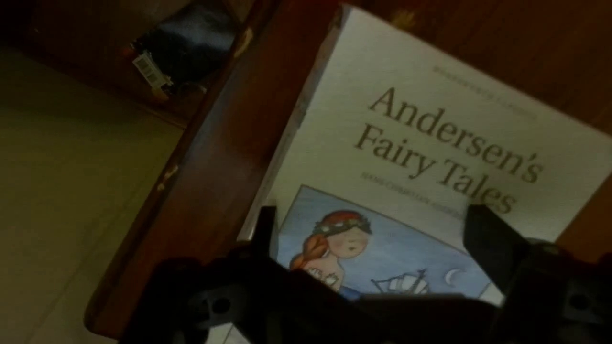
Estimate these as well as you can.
The surface at [298, 51] is how far from the camera? Round it. Spell it out.
six inches
The dark packet near [191, 43] is how far from the camera? Round it. Spell it out.
twenty-four inches
The surface at [24, 243] is how far from the camera? Round it. Spell it out.
twelve inches
The dark reddish wooden table near [215, 176] is how far from the camera? Round it. Spell it out.
seven inches
The surface at [461, 206] is how far from the camera? Round it. Spell it out.
six inches
The surface at [92, 305] is how far from the camera? Round it. Spell it out.
eight inches
